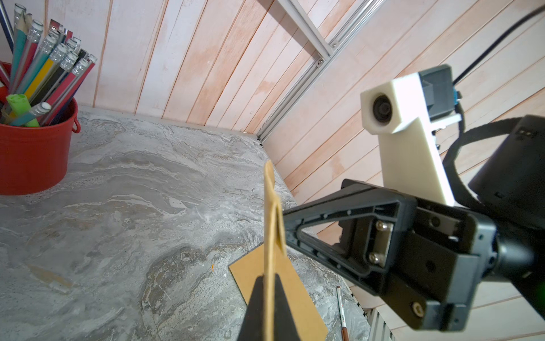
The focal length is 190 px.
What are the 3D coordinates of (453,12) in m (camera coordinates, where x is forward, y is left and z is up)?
(0.492, -0.480, 0.391)

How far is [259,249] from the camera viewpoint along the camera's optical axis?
44.8 cm

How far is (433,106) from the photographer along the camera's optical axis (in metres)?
0.119

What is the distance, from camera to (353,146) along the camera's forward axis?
25.67 inches

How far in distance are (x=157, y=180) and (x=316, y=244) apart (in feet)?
1.175

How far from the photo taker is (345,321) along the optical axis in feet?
1.619

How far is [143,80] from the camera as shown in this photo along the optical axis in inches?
16.68

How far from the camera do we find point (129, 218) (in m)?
0.311

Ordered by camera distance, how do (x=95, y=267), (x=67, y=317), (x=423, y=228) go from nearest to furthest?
(x=423, y=228)
(x=67, y=317)
(x=95, y=267)

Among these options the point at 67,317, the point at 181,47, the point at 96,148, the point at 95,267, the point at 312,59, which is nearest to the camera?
the point at 67,317

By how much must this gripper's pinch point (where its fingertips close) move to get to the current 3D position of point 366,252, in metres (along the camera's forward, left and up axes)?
(0.038, -0.069, -0.001)

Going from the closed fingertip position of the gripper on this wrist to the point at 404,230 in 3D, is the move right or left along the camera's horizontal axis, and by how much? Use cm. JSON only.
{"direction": "right", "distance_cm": 8.8}

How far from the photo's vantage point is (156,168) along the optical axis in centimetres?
39.5

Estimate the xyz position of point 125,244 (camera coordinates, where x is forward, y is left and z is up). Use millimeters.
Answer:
(288, 214, -98)

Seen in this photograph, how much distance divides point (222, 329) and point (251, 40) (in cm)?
59.0

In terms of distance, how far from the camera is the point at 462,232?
0.104m

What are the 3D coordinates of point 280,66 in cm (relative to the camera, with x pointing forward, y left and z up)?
(62.1, -4.1, 32.7)

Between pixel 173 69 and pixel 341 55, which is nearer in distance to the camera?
pixel 173 69

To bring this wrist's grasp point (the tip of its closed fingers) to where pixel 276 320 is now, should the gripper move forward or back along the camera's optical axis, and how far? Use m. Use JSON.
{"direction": "back", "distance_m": 0.029}

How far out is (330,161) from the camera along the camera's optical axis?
2.298ft

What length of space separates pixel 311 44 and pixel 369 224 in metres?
0.633

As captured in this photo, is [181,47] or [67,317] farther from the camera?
[181,47]

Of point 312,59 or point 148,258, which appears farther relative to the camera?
point 312,59

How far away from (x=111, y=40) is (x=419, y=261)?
519mm

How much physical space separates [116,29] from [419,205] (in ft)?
1.637

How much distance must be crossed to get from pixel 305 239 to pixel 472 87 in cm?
65.8

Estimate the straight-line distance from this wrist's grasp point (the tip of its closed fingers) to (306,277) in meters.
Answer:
0.467
